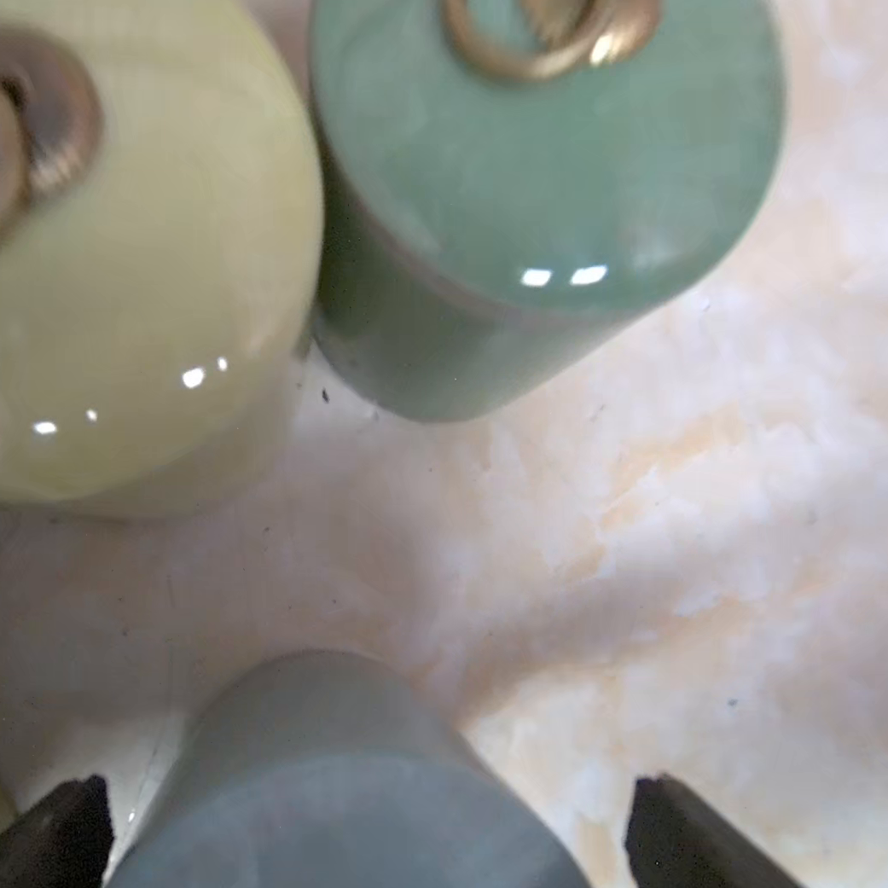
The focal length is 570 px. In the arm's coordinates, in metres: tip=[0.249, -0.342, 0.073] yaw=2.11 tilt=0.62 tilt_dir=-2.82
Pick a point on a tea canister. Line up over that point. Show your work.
Tea canister: at (334, 866)
Where the gripper would land: (361, 810)
Offset right in the picture ≈ -0.007 m
Offset up in the picture ≈ 0.004 m
Picture right, in the arm's axes = (cos(yaw), sin(yaw)) = (cos(2.11), sin(2.11)) = (-0.513, 0.858)
Picture up, in the arm's axes = (-sin(yaw), cos(yaw)) = (-0.858, -0.513)
Move = offset right × picture right + offset up × picture up = -0.007 × (-0.513, 0.858) + 0.004 × (-0.858, -0.513) = (0.000, -0.008) m
New position = tip + move = (0.249, -0.342) + (0.000, -0.008) = (0.249, -0.350) m
Distance to move = √(0.000² + (-0.008)²) = 0.008 m
Lined up before moving (within 0.02 m)? 0.008 < 0.02, so yes
